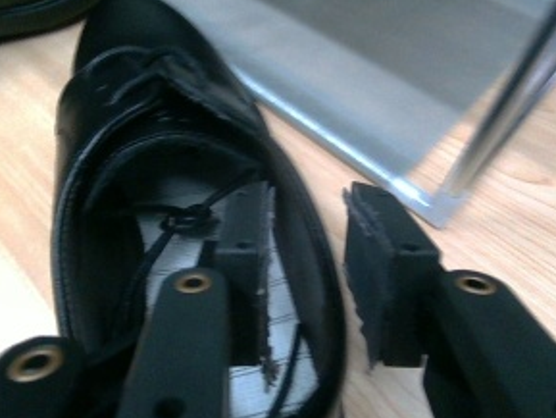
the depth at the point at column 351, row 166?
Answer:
about 24.4 cm
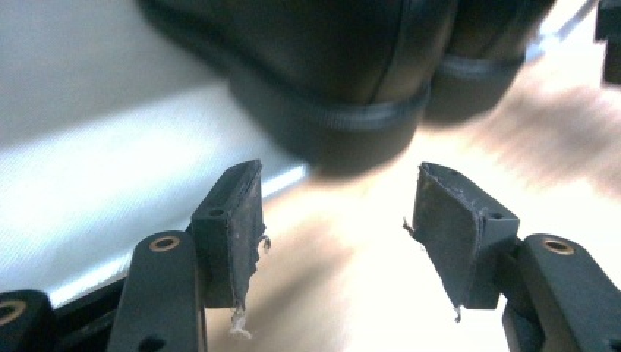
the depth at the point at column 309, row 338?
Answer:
about 12.7 cm
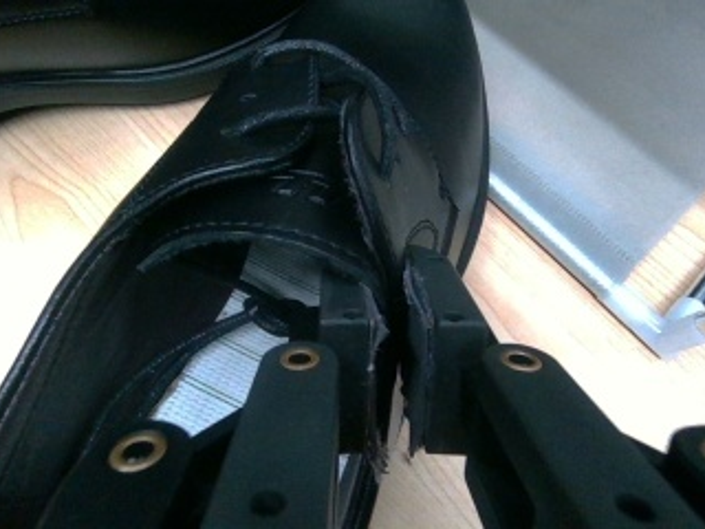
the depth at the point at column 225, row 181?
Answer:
about 10.7 cm
